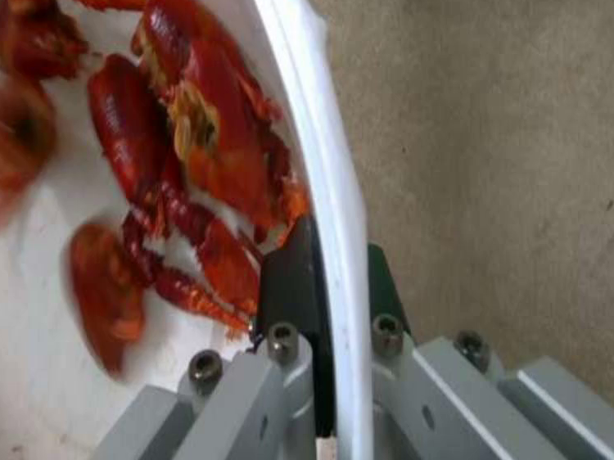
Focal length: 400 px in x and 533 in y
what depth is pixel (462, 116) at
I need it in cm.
66.2 cm from the camera.

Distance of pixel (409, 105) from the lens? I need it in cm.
Looks like 69.9 cm.

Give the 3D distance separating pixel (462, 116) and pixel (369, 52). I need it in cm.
About 18.1 cm.

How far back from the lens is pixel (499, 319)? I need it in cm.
Close to 67.3 cm.

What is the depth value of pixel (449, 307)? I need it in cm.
Roughly 71.2 cm from the viewpoint.

